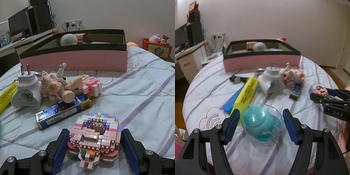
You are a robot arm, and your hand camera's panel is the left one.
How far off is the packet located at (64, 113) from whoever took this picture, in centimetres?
About 14.1 centimetres.

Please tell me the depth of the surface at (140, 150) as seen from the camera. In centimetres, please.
It's 7.0 centimetres away.

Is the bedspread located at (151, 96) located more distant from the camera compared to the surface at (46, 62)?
Nope

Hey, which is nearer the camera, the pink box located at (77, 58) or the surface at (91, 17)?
The pink box located at (77, 58).

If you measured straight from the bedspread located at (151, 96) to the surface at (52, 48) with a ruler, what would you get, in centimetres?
It's about 21.9 centimetres.

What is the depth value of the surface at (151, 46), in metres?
I'd estimate 1.003 metres.

